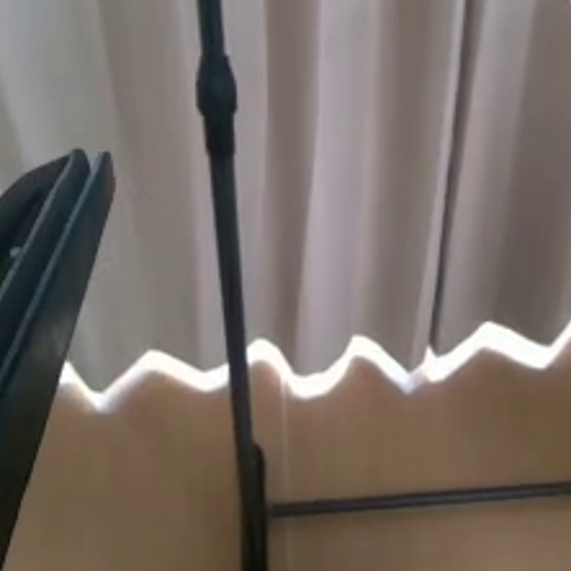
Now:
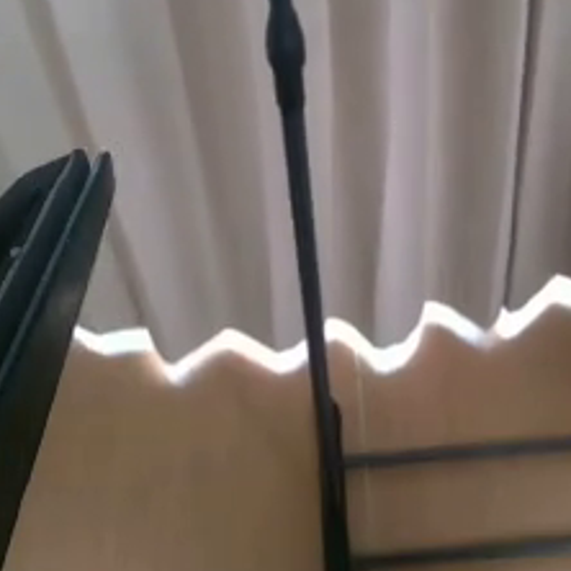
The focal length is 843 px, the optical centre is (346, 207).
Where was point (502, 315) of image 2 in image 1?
[429, 358]
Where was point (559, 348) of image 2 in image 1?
[487, 395]
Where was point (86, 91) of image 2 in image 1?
[9, 121]
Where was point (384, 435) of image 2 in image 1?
[308, 481]
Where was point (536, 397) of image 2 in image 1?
[463, 445]
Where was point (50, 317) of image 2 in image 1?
on the gripper
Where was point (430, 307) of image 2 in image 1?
[356, 343]
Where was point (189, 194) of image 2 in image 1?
[114, 230]
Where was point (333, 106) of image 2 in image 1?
[266, 147]
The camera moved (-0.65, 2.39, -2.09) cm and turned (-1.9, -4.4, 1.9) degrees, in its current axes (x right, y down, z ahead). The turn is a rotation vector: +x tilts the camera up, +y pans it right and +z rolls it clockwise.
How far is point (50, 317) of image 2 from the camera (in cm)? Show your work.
Same point in image 1: it moves with the camera, so can't triangulate
Estimated depth ≈ 17.2 cm
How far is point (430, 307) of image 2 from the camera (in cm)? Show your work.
Same point in image 1: (356, 343)
Lens distortion: small
With the camera's turn undone = (356, 343) rotated by (1.9, 4.4, -1.9) degrees = (425, 313)
Disparity in y = 313 - 307 = 6 px, too small to triangulate
Estimated depth ≈ 154.9 cm
